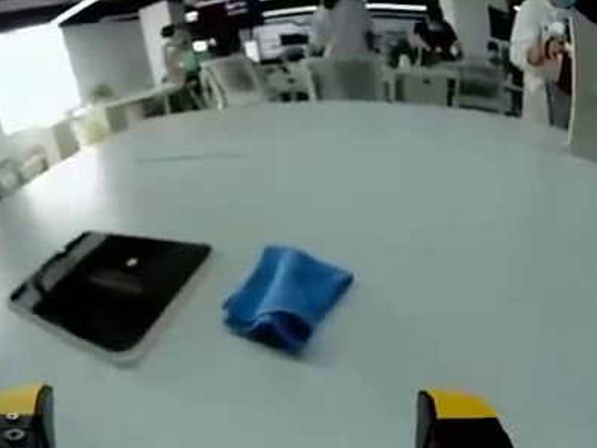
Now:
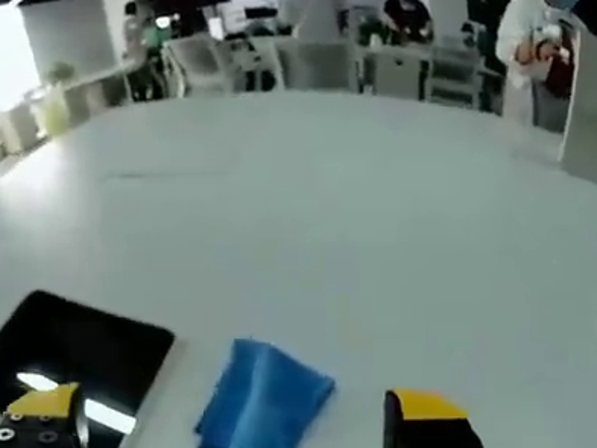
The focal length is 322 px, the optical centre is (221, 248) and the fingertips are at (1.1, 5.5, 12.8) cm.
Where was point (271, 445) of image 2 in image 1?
[295, 305]
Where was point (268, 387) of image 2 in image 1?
[292, 271]
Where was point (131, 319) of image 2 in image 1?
[171, 241]
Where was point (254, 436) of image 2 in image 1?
[280, 299]
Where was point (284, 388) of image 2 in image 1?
[307, 274]
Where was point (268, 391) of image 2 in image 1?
[292, 273]
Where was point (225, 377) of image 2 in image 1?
[254, 270]
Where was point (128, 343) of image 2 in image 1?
[166, 258]
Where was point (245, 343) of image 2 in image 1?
[274, 248]
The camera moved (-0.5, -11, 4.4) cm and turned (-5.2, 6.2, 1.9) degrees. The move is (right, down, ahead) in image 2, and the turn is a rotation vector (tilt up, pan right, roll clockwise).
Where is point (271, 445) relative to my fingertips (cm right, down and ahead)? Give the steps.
In image 1: (295, 305)
Lens distortion: too large to triangulate
Depth ≈ 18.0 cm
Right of the camera ≈ 3.2 cm
Down from the camera ≈ 12.9 cm
From the fingertips = (right, down, depth) - fingertips = (3.2, 12.9, 18.0) - (1.1, 5.5, 12.8) = (2.1, 7.4, 5.2) cm
Between the fingers? no
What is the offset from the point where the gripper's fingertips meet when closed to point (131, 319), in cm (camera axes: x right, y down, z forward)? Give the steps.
In image 1: (171, 241)
Lens distortion: small
With the camera's turn undone = (171, 241) rotated by (5.2, -6.2, -1.9) degrees = (133, 213)
Parallax in y = 213 - 319 = -106 px
Pixels from centre = 213 - 248 = -35 px
Depth = (focal length * move down - pixels from centre * move ahead) / parallax = (322 * (-11) - (-35) * 4.4) / (-106) = (-3542 - (-154)) / (-106) = -3388 / (-106) = 32.0 cm
Right of the camera ≈ -9.4 cm
Down from the camera ≈ 7.4 cm
From the fingertips = (right, down, depth) - fingertips = (-9.4, 7.4, 32.0) - (1.1, 5.5, 12.8) = (-10.5, 1.9, 19.2) cm
Between the fingers? no
